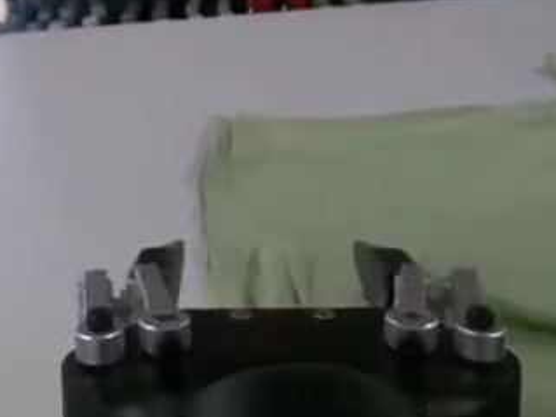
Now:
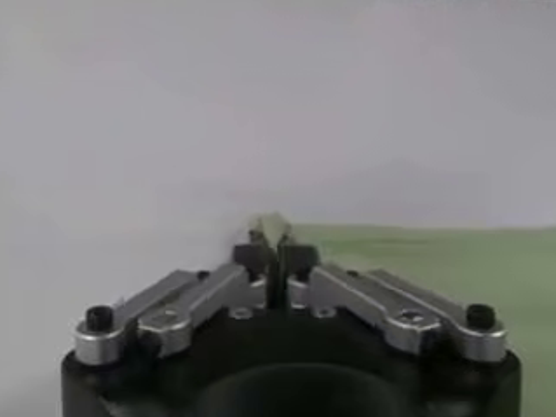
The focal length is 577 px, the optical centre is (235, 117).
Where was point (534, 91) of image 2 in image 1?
[423, 52]
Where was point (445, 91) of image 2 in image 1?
[362, 58]
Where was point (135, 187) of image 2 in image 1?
[179, 112]
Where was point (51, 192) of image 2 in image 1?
[142, 116]
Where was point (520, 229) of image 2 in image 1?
[375, 115]
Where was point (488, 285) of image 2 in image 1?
[344, 136]
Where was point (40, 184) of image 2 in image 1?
[137, 114]
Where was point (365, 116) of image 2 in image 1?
[307, 74]
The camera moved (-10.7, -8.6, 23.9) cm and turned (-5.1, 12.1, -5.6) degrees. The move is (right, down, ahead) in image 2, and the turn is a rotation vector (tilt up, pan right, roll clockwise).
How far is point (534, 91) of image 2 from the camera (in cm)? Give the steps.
Match in image 1: (423, 52)
Lens distortion: small
Corrected for the turn = (423, 52) rotated by (5.1, -12.1, 5.6) degrees = (304, 16)
Shift in x = 304 − 534 = -230 px
Pixels from centre = 304 − 235 = 69 px
Depth = (focal length × move right − pixels from centre × move ahead) ÷ shift = (577 × (-10.7) − 69 × 23.9) ÷ (-230) = (-6173.9 − 1649.1) ÷ (-230) = -7823 ÷ (-230) = 34.0 cm
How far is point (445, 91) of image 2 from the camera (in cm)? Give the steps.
Match in image 1: (362, 58)
Lens distortion: small
Corrected for the turn = (362, 58) rotated by (5.1, -12.1, 5.6) degrees = (247, 14)
Shift in x = 247 − 445 = -198 px
Pixels from centre = 247 − 235 = 12 px
Depth = (focal length × move right − pixels from centre × move ahead) ÷ shift = (577 × (-10.7) − 12 × 23.9) ÷ (-198) = (-6173.9 − 286.8) ÷ (-198) = -6460.7 ÷ (-198) = 32.6 cm
